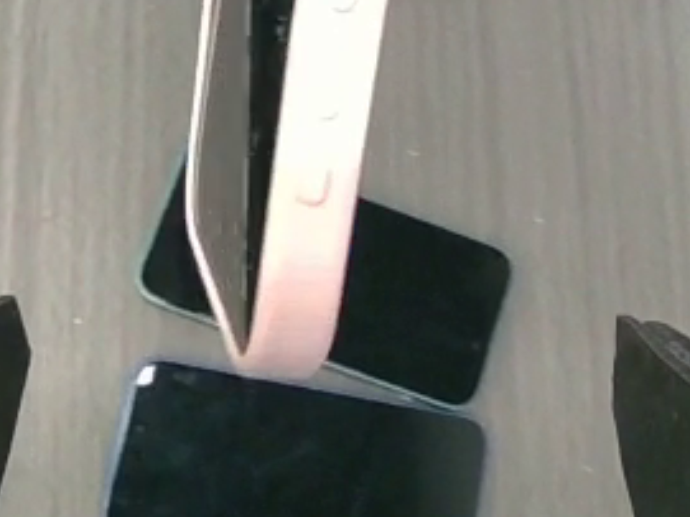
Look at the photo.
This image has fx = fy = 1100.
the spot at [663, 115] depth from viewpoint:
50.3 cm.
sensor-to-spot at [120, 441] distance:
42.3 cm.
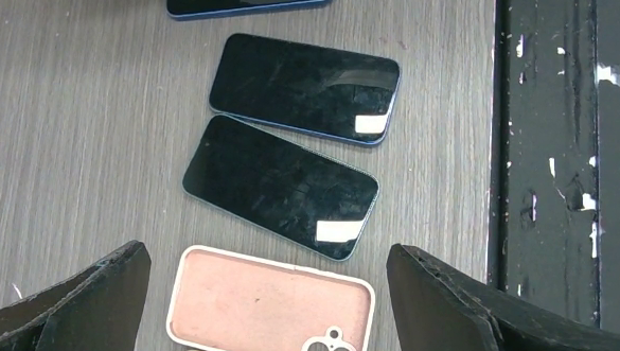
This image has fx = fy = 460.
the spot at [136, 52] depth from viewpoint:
40.0 cm.
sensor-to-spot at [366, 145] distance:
35.7 cm.
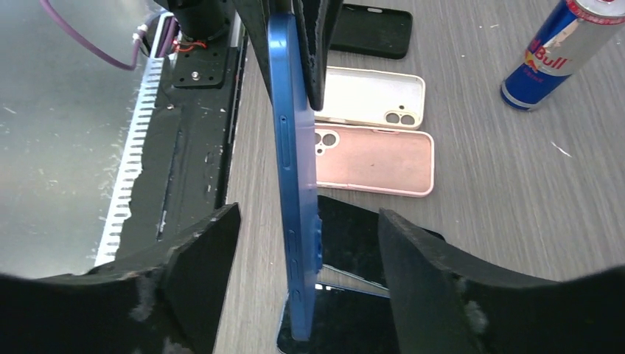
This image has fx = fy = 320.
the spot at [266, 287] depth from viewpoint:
32.4 cm.
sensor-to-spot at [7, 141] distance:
41.5 cm.
